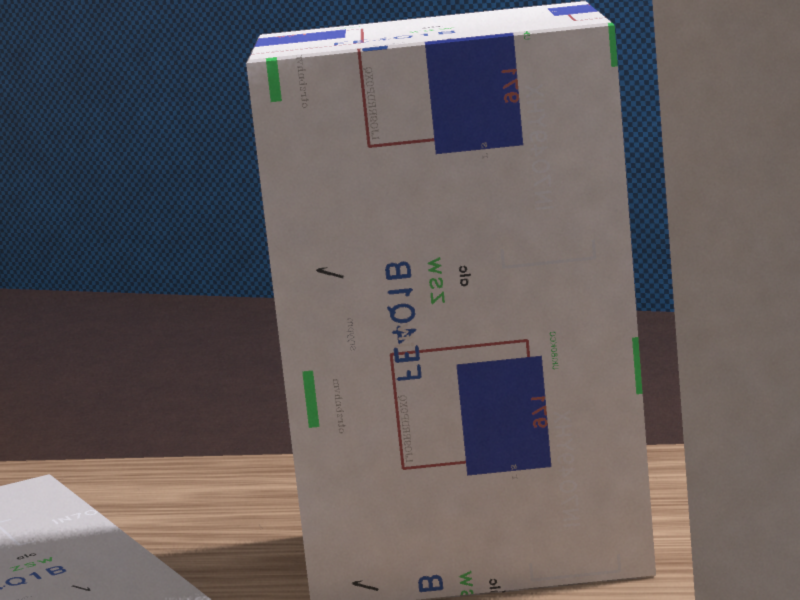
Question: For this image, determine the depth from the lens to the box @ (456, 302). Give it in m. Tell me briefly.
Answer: Roughly 0.555 m.

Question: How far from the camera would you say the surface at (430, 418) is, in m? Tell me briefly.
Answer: About 0.563 m from the camera.

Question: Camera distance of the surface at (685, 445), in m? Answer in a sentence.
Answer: The camera is 0.409 m from the surface at (685, 445).

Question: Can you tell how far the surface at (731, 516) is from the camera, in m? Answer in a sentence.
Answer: Its depth is about 0.397 m.

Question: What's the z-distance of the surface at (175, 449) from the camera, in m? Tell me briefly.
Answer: Maybe 3.266 m.

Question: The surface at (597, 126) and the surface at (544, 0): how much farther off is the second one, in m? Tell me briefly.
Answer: Roughly 3.219 m farther from the camera.

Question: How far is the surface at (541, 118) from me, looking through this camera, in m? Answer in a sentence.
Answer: It's 0.543 m away.

